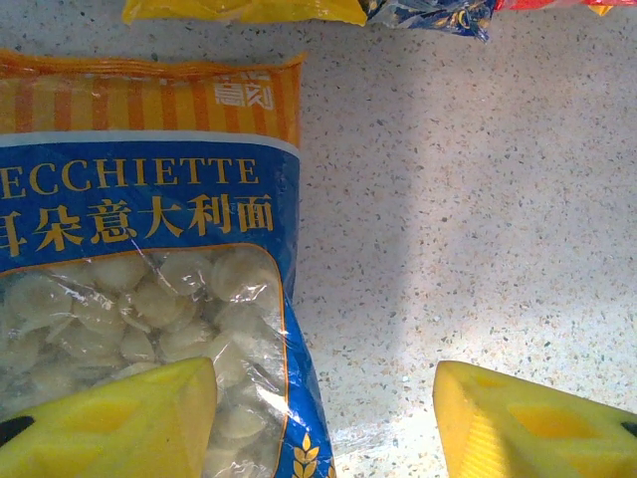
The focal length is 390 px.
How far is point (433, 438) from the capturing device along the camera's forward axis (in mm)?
227

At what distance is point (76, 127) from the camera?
0.144 m

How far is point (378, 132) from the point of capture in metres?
0.244

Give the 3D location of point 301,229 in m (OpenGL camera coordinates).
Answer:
(-0.010, 0.005, -0.222)

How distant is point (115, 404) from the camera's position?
2.76 inches

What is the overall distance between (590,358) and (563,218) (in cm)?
9.8

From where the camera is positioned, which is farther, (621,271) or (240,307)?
(621,271)

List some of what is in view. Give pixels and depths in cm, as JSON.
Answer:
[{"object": "blue-yellow bag", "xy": [149, 230], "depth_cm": 14.8}]

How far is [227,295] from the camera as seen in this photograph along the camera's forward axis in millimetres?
161

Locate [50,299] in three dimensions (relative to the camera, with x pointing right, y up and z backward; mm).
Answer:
(-101, -23, -145)

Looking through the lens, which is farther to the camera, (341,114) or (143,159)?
(341,114)

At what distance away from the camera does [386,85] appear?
0.819ft

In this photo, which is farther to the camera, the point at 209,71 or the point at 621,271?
the point at 621,271

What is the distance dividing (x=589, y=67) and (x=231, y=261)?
1.057 ft

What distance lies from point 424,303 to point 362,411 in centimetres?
7.3

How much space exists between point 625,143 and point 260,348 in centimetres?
32.3

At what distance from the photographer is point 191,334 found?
0.547ft

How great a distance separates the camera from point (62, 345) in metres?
0.153
